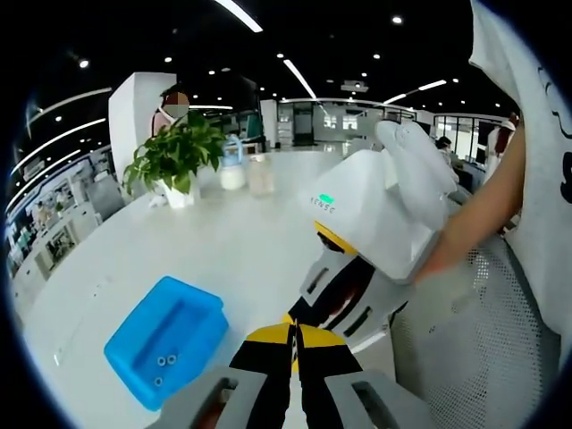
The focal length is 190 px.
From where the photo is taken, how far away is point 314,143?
5.536m

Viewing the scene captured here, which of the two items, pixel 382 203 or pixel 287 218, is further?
pixel 287 218

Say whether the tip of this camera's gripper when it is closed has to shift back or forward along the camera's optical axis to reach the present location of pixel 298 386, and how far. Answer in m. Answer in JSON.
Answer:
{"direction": "forward", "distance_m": 0.041}

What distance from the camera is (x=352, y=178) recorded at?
86mm

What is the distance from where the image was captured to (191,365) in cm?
14.7

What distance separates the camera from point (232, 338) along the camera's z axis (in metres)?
0.210

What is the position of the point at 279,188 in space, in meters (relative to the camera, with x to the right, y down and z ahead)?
(-0.068, -0.165, 0.688)

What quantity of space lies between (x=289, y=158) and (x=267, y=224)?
0.894 meters

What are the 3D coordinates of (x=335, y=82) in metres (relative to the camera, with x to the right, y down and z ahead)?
(1.129, -4.466, 4.250)

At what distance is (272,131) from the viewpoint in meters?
5.408

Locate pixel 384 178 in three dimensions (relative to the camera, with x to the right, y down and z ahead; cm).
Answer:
(4.0, -2.5, 7.8)

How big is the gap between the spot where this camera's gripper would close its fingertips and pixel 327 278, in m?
0.045

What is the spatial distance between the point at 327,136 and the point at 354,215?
243.15 inches

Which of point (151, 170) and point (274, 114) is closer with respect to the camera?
point (151, 170)

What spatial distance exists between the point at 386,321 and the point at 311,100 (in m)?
6.392

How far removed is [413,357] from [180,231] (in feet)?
1.867

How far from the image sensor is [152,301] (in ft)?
0.657

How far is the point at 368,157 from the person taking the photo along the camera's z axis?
8.5cm

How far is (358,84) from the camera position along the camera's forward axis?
4119 millimetres

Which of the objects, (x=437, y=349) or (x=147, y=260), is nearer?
(x=437, y=349)

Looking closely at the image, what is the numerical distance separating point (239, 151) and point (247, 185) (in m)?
0.148

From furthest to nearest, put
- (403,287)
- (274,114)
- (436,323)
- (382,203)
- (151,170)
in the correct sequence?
(274,114) → (151,170) → (436,323) → (403,287) → (382,203)

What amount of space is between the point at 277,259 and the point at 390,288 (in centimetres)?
25.6

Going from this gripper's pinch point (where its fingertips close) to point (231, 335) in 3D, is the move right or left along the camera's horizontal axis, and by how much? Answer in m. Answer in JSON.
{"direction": "left", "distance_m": 0.090}

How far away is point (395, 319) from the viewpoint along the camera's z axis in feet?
0.735

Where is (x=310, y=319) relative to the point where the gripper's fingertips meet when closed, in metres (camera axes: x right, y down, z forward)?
(0.007, 0.015, 0.032)

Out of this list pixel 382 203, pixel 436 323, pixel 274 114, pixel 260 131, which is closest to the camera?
pixel 382 203
